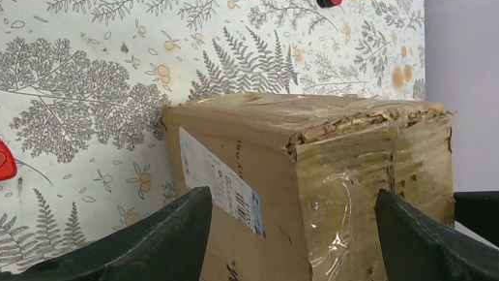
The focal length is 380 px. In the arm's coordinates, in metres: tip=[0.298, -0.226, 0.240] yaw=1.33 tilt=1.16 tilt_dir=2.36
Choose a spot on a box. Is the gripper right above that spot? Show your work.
Box: at (295, 168)
Where the gripper would land: (80, 179)
Error right in the image ≈ 0.003 m
Error up in the image ≈ 0.011 m
Image right, in the arm's axes = (cos(yaw), sin(yaw)) = (cos(1.33), sin(1.33)) = (0.238, 0.971)
Image up, in the arm's axes = (-sin(yaw), cos(yaw)) = (-0.971, 0.238)
Move = error right · image right + error up · image up = 0.003 · (0.238, 0.971) + 0.011 · (-0.971, 0.238) = (-0.010, 0.006) m
Goal = tip + move = (0.298, -0.226) + (-0.010, 0.006) = (0.288, -0.220) m
Distance to move = √((-0.010)² + 0.006²) = 0.012 m
Lined up (within 0.02 m)? 0.012 < 0.02, so yes
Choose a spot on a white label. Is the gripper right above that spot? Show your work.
White label: at (234, 197)
Where the gripper would land: (80, 179)
Error right in the image ≈ 0.028 m
Error up in the image ≈ -0.005 m
Image right, in the arm's axes = (cos(yaw), sin(yaw)) = (cos(1.33), sin(1.33)) = (0.238, 0.971)
Image up, in the arm's axes = (-sin(yaw), cos(yaw)) = (-0.971, 0.238)
Move = error right · image right + error up · image up = 0.028 · (0.238, 0.971) + (-0.005) · (-0.971, 0.238) = (0.012, 0.026) m
Goal = tip + move = (0.298, -0.226) + (0.012, 0.026) = (0.310, -0.200) m
Distance to move = √(0.012² + 0.026²) = 0.029 m
Lined up (within 0.02 m)? 0.029 ≥ 0.02, so no
